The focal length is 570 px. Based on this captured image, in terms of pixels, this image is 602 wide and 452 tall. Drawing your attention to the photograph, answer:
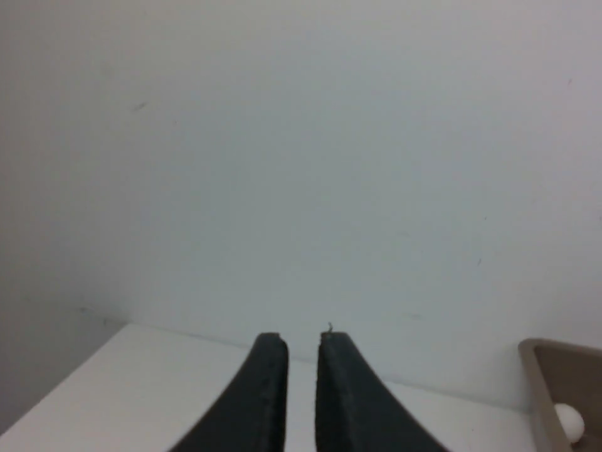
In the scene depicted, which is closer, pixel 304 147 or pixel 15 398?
pixel 304 147

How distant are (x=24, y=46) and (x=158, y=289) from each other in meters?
0.299

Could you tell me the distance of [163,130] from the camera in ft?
1.979

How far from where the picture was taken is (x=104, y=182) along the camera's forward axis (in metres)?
0.634

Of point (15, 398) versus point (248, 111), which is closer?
point (248, 111)

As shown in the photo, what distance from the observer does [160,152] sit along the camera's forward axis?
2.005 feet

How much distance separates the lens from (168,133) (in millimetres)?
603

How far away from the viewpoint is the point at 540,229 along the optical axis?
0.567m

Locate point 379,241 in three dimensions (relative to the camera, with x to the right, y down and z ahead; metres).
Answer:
(0.083, 0.016, 0.599)

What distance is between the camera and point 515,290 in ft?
1.938

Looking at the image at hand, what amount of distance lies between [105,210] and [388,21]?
367mm

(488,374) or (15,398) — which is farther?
(15,398)

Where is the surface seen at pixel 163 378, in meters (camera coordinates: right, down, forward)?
(-0.145, 0.161, 0.595)

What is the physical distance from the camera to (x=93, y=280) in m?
0.677

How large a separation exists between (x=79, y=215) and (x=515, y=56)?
1.606 ft

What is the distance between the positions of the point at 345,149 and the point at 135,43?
0.240m

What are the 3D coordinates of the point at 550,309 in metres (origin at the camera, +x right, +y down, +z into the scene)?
(0.258, 0.086, 0.590)

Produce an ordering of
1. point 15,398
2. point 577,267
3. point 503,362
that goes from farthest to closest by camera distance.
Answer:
point 15,398, point 503,362, point 577,267

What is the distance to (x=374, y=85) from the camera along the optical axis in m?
0.551

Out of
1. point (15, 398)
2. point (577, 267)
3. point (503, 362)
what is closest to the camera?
point (577, 267)

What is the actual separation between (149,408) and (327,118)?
0.334 m

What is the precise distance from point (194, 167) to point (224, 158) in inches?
1.39

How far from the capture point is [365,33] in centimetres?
53.8
